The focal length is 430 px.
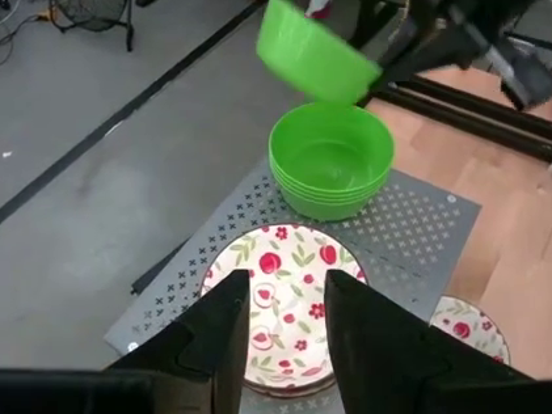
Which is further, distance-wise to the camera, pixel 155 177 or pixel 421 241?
pixel 155 177

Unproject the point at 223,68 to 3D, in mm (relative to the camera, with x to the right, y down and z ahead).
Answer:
(-283, -733, 2255)

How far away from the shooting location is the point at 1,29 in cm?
244.0

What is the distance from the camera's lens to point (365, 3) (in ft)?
7.649

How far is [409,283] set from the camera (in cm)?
40.0

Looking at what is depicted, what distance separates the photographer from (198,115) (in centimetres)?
202.2

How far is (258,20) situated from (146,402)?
9.056 feet

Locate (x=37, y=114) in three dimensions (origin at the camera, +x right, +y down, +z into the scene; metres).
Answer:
(-1.173, -0.454, 2.002)

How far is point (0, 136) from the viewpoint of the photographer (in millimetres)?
1907

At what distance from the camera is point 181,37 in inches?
95.78

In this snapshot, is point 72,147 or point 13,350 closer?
point 13,350

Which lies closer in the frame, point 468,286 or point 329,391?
point 329,391

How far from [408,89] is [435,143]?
0.136 meters

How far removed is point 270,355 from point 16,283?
1.483 meters

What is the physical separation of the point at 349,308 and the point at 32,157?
208.4 cm

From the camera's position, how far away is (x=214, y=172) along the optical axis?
1.803 meters

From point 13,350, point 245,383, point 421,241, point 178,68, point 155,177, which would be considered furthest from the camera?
point 178,68

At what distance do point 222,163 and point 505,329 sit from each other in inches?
56.71

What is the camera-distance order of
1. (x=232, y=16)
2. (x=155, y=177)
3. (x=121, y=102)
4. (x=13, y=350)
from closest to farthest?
(x=13, y=350), (x=155, y=177), (x=121, y=102), (x=232, y=16)

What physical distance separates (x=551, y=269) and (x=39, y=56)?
8.463 feet

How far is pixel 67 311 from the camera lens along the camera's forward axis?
1.397 meters

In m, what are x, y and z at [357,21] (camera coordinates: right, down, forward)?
(0.449, -1.038, 2.434)

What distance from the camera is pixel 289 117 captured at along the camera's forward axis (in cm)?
44.4
